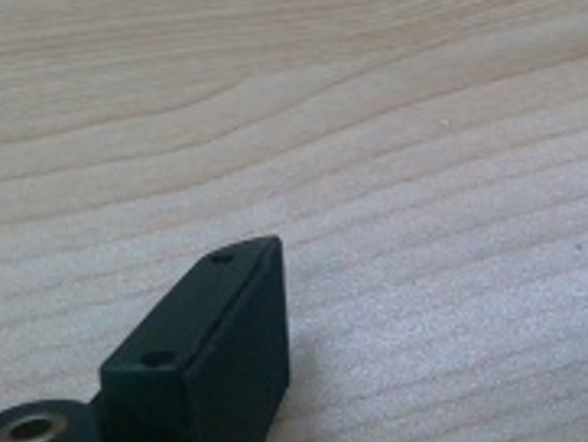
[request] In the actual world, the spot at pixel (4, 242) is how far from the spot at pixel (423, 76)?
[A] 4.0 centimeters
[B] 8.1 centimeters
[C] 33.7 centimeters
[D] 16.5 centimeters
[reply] [B]
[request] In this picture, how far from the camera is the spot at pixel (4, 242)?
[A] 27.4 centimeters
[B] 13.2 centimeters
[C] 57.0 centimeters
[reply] [B]
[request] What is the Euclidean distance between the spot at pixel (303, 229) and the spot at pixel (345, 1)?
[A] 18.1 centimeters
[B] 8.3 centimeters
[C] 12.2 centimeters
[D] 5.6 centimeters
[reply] [D]
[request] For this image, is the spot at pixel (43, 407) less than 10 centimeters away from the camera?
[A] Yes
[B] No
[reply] [A]
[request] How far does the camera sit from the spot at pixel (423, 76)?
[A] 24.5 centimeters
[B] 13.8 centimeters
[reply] [B]
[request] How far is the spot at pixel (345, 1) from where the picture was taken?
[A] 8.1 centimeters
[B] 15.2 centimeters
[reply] [B]
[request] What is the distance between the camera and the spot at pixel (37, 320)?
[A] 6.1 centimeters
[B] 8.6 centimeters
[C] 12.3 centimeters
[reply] [C]
